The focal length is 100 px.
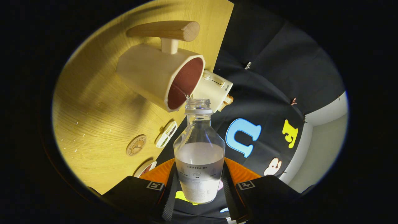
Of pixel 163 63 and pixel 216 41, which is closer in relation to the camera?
pixel 163 63

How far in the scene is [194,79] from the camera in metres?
0.127

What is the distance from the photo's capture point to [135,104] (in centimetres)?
18.4

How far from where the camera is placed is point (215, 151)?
0.100 meters

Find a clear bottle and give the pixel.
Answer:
(199, 149)

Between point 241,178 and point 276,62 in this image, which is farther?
point 276,62

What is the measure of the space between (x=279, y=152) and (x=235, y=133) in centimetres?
63.5

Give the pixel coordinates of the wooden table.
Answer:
(93, 103)

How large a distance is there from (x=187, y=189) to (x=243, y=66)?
4.025 ft

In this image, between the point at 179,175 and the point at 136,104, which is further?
the point at 136,104

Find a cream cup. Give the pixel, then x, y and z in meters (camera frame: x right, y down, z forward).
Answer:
(149, 74), at (-0.043, -0.039, 0.070)

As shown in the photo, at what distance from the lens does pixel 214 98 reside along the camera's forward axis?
0.441 m

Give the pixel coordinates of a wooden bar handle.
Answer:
[165,30]

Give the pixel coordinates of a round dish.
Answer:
(145,168)

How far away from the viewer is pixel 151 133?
1.057 ft

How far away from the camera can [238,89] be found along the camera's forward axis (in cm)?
90.3

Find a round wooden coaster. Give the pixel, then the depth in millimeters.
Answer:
(136, 144), 245 millimeters

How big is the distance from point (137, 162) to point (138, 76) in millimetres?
387

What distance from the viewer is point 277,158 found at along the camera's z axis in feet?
2.514

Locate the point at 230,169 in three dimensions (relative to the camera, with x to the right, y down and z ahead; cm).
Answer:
(3.4, 7.2, 10.2)

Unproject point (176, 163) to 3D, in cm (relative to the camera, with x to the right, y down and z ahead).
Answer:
(-3.0, 6.5, 10.7)

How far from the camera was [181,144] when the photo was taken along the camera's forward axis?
0.345ft

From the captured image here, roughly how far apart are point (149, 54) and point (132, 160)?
354 millimetres
